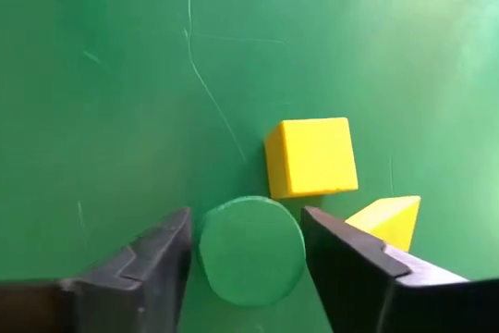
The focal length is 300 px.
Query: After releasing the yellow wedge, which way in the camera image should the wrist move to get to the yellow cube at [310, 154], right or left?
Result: left
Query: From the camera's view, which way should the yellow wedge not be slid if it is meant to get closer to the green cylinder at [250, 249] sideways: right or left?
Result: right
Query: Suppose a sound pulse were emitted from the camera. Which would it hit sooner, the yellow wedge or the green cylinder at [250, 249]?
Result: the green cylinder
